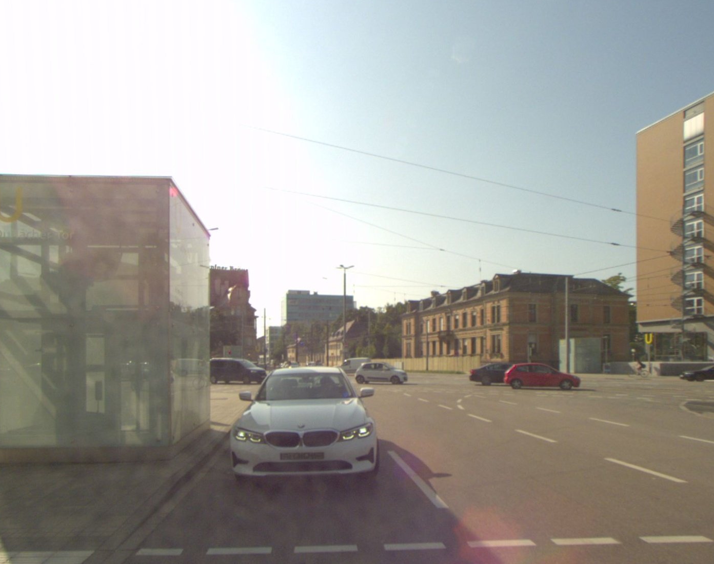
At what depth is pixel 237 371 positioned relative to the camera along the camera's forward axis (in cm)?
3235

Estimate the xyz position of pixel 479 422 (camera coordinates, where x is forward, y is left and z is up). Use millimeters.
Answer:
(11704, -3047, -3603)

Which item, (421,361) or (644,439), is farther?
(421,361)

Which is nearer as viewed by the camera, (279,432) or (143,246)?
(279,432)

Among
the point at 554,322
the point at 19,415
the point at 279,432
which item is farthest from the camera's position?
the point at 554,322

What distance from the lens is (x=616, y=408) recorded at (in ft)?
53.3

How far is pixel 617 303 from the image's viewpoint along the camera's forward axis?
71.1m

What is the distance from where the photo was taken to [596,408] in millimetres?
16395

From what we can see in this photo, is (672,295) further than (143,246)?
Yes

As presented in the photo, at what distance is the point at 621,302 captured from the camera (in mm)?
71316

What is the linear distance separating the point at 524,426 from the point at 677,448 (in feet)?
10.2

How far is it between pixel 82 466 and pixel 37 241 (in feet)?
10.7

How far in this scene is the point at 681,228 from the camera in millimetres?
72870

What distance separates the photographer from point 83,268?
21.2ft

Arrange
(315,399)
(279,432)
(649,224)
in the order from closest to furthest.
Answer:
(279,432) → (315,399) → (649,224)

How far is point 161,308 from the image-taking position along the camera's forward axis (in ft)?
21.5

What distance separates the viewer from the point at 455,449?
8.14 metres

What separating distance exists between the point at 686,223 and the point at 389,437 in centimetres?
8069

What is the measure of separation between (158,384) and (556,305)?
222 feet

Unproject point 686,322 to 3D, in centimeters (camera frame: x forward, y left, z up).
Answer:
(7234, -4736, -654)

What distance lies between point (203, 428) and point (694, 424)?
12.3m

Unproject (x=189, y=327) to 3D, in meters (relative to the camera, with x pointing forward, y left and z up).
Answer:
(8.28, 3.11, -0.84)

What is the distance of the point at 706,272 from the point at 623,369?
26.1 metres
